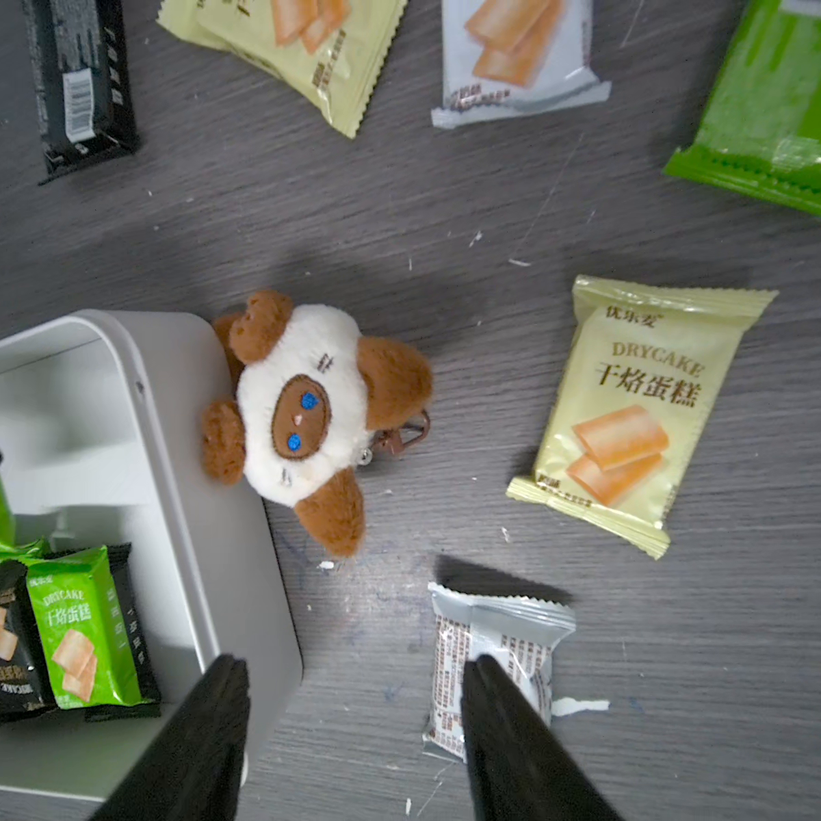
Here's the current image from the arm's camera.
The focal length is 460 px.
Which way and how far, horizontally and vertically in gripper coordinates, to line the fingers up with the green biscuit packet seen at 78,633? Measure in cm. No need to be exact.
Left by 14 cm, down by 10 cm
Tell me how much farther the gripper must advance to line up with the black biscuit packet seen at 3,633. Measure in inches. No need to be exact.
About 4 in
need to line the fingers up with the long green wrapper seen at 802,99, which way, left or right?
Right
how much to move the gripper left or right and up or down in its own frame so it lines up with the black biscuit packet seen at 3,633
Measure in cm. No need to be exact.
Left by 19 cm, down by 11 cm
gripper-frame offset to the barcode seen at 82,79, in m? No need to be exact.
Left by 0.13 m, up by 0.12 m, forward by 0.17 m
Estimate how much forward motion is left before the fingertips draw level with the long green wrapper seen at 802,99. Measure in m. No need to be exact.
About 0.09 m
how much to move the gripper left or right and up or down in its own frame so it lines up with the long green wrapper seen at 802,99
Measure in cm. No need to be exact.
Right by 12 cm, up by 10 cm
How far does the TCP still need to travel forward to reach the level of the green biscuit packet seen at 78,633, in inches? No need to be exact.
About 3 in
